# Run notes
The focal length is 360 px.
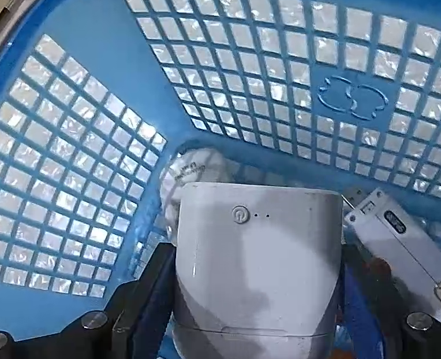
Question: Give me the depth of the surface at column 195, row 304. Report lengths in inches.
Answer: 3.7 in

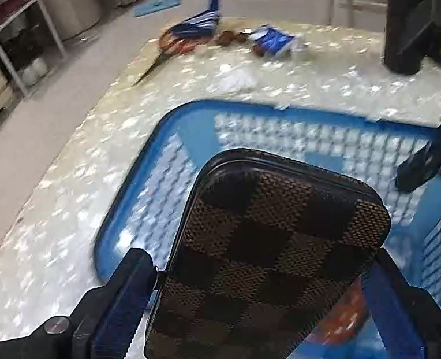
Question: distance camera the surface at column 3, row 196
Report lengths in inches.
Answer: 46.1 in

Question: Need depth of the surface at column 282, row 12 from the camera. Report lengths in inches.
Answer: 60.6 in

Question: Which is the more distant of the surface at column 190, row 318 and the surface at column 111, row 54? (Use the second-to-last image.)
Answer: The surface at column 111, row 54

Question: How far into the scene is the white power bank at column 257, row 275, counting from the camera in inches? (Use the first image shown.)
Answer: 3.6 in

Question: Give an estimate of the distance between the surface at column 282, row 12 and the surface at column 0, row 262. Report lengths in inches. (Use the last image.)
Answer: 61.4 in

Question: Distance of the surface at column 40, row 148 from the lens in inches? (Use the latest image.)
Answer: 50.4 in

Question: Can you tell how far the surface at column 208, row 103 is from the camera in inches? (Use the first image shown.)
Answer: 7.4 in

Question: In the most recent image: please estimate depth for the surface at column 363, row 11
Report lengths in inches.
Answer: 54.4 in

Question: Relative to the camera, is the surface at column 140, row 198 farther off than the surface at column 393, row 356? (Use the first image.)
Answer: Yes

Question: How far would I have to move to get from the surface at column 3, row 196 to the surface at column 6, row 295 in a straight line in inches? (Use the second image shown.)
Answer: 37.2 in

